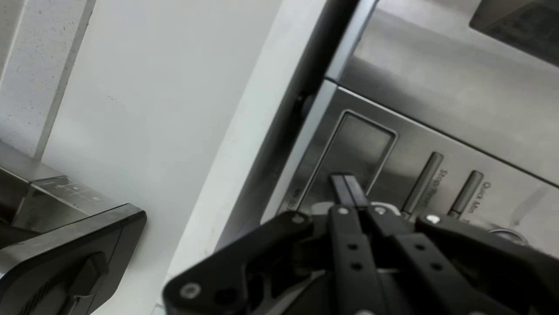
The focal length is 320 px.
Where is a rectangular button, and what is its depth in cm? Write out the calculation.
Pixel: (476, 176)
Edge pixels: (456, 212), (479, 172)
Apparent size = sqrt((479 - 456)^2 + (212 - 172)^2) = 46 px
Real size ≈ 2.3 cm
Distance from the camera = focal length * real size / apparent size = 320 * 2.3 / 46 = 16.0 cm
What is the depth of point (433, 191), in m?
0.17
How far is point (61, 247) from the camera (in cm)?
36.5
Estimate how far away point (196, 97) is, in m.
0.53
